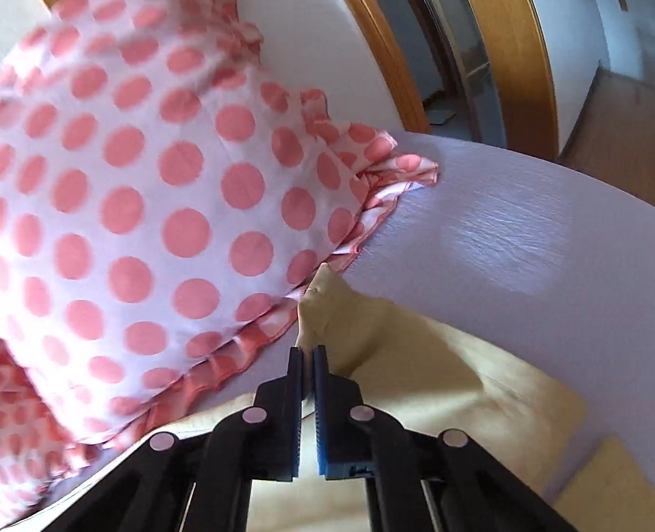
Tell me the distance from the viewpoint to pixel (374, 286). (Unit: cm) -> 19.4
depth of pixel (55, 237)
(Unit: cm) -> 12.4
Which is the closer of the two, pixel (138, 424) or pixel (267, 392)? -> pixel (267, 392)
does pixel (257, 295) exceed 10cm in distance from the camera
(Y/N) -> Y.
